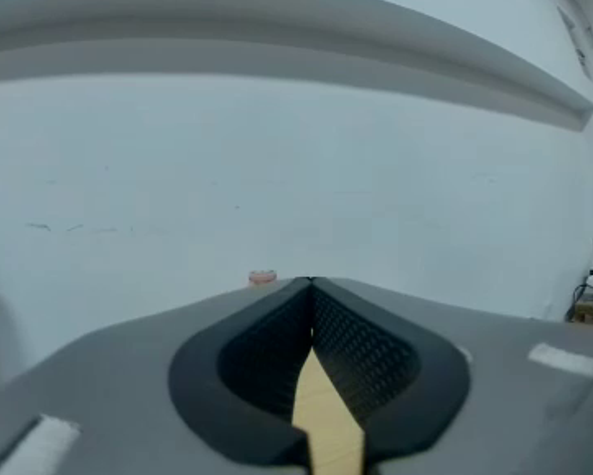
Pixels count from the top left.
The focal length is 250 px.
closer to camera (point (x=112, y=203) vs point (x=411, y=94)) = point (x=112, y=203)
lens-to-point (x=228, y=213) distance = 51.8 centimetres
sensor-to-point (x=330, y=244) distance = 58.0 centimetres
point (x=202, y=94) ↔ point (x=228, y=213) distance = 27.4 centimetres
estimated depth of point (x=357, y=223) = 59.3 centimetres
